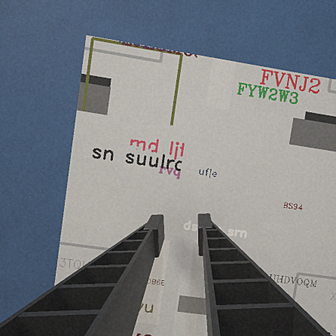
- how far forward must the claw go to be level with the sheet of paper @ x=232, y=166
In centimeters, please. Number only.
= 1.6
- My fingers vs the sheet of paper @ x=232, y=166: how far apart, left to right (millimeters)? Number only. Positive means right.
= 34
